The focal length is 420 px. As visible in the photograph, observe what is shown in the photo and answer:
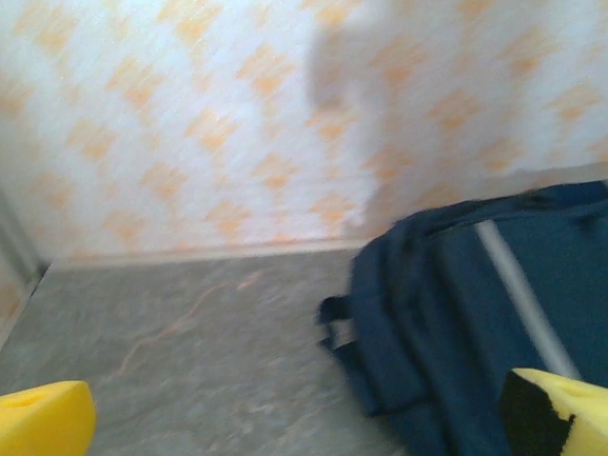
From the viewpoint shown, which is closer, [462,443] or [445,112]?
[462,443]

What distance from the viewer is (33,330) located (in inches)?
18.23

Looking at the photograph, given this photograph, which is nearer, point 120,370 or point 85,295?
point 120,370

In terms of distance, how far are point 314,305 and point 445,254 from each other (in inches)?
6.22

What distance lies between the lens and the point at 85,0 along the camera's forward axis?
39.7 cm

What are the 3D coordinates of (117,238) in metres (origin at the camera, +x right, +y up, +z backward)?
(-0.260, -0.015, -0.566)

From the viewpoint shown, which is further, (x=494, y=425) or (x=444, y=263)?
(x=444, y=263)

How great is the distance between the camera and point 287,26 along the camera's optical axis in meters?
0.425

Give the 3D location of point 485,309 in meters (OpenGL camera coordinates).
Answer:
(0.151, -0.068, -0.348)

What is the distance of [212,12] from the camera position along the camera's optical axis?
41.2 centimetres

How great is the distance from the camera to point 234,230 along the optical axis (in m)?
0.570

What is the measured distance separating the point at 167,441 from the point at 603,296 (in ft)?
1.343

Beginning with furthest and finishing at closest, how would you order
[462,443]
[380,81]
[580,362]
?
[380,81] → [580,362] → [462,443]

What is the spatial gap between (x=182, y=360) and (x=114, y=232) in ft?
0.765

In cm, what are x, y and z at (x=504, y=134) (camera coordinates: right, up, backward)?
(24.4, 11.4, -51.4)

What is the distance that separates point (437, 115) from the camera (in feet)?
1.620

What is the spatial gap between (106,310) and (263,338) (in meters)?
0.198

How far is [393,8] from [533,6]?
0.144 metres

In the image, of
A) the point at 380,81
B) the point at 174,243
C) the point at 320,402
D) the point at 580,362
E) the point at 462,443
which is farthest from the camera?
the point at 174,243

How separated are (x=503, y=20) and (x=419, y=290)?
29.6 centimetres

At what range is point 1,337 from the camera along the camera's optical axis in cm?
45.8

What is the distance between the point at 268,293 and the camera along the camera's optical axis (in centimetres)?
49.5

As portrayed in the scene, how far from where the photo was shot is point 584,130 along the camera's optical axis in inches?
20.42
